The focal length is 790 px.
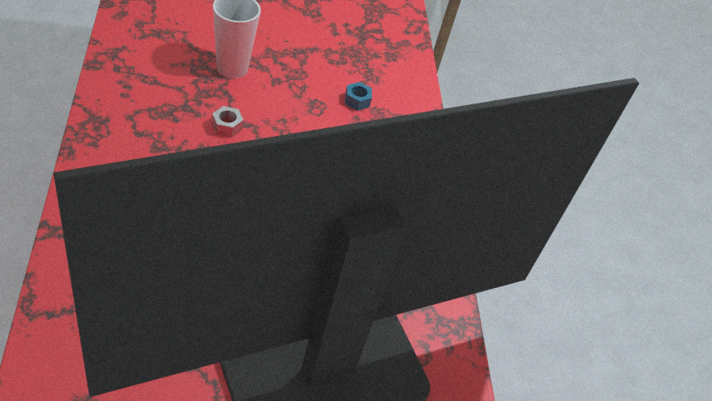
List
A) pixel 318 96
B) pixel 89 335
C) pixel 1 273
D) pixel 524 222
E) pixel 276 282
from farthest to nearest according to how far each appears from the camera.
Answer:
1. pixel 1 273
2. pixel 318 96
3. pixel 524 222
4. pixel 276 282
5. pixel 89 335

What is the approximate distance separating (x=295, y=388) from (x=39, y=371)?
0.897 ft

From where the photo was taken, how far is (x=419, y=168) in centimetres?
68.1

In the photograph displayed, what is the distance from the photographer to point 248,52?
3.838 feet

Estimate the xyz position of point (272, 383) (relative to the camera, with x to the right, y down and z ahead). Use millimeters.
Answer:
(-92, 202, 870)

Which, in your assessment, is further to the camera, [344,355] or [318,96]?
[318,96]

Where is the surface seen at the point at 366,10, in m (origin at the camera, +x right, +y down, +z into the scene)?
(0.019, -0.330, 1.375)

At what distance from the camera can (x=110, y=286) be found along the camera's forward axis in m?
0.637

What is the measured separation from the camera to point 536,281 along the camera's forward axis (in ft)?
6.061

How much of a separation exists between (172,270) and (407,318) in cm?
39.2

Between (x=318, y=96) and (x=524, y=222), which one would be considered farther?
(x=318, y=96)

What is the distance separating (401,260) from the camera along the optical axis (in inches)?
31.19

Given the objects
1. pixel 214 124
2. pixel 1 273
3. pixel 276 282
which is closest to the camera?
pixel 276 282

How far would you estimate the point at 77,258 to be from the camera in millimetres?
595

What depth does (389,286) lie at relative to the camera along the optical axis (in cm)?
82.5

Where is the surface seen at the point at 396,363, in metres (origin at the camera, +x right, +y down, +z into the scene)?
(0.047, 0.188, 0.914)

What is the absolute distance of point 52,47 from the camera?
6.809ft

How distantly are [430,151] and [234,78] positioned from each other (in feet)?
1.979

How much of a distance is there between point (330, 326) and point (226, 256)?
16.1 centimetres

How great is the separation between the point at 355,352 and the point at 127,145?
451 millimetres

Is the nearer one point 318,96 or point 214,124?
point 214,124

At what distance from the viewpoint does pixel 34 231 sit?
169.2 centimetres

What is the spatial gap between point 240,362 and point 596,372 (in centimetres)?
107.1
